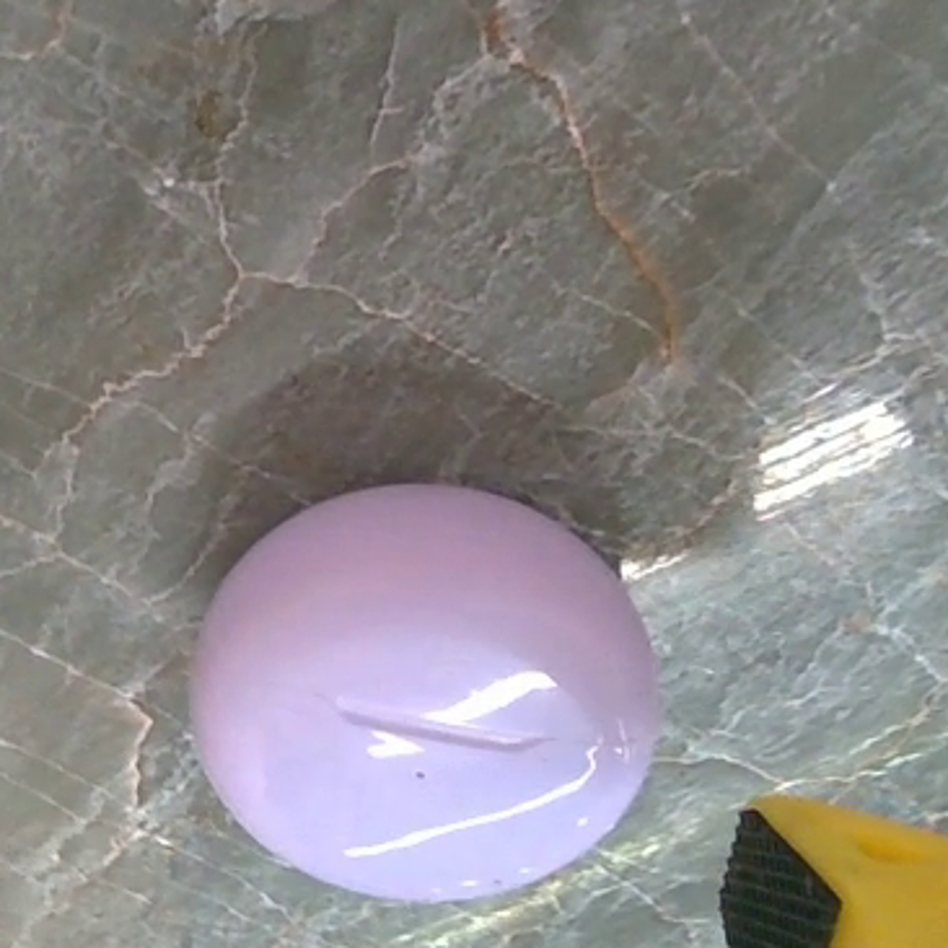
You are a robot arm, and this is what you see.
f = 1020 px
[request] The round pale purple charging case width?
[reply] 4.7 cm
[request] Along the viewing direction, how far away is the round pale purple charging case?
[reply] 9.5 cm
